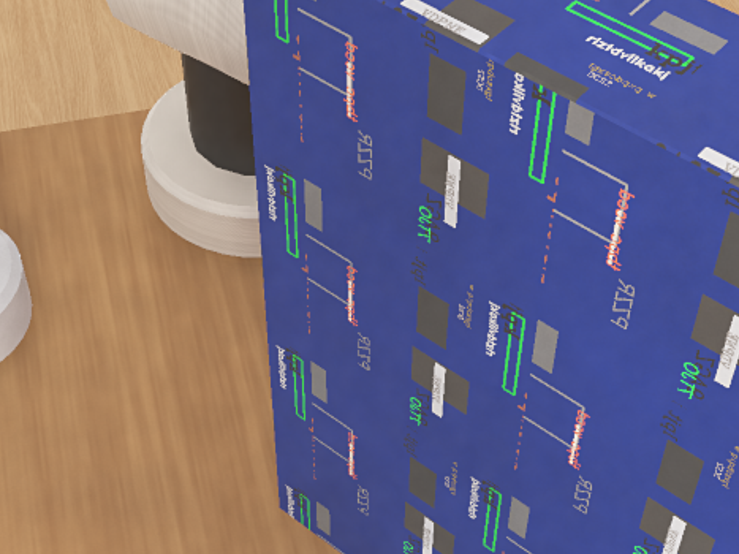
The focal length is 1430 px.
Along the viewing direction, how far away is point column 424, row 532? -> 526 millimetres
Does the camera see point column 155, row 299 at a greater distance than point column 510, row 526? -> Yes
Estimate the distance between the camera and point column 151, row 182. -> 704 millimetres
What's the distance from my viewpoint to point column 284, row 377? -> 529 millimetres
Point column 16, row 238 is how far from the camera? -> 709 millimetres
Distance of point column 399, row 448 from the lens? -> 502 millimetres
what's the real distance point column 151, row 182 to point column 16, row 238 -> 73 millimetres
